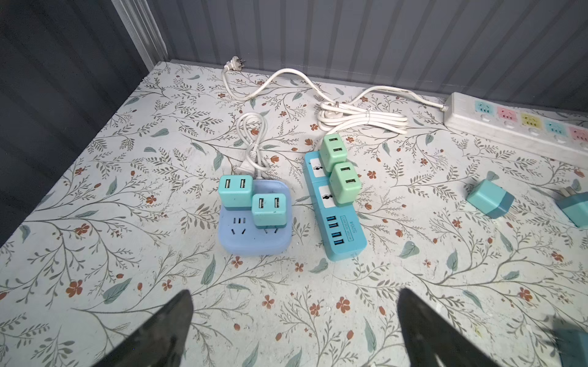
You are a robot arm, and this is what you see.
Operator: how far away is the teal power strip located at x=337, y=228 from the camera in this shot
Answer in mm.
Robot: Around 275 millimeters.
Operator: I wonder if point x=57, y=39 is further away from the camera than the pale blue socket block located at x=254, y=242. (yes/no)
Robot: Yes.
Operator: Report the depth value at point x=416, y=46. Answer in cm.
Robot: Estimated at 44.8 centimeters.
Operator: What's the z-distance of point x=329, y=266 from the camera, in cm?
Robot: About 28.0 centimeters from the camera.
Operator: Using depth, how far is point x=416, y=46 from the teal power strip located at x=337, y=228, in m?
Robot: About 0.431 meters apart.
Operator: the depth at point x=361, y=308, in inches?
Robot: Somewhere near 10.1 inches.
